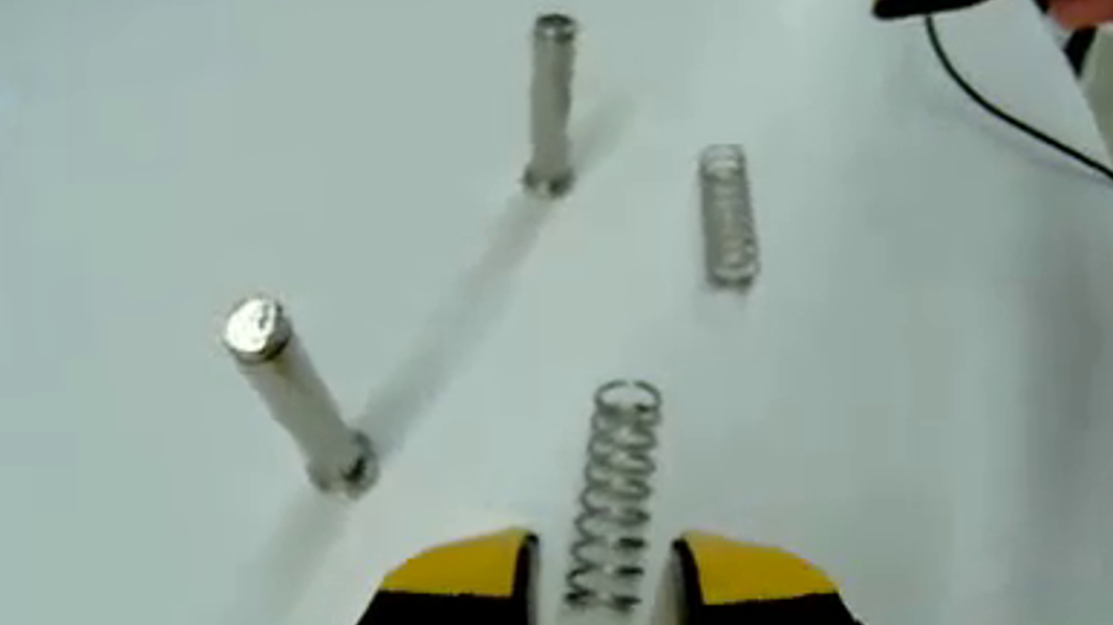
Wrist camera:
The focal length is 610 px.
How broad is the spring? about 0.016m
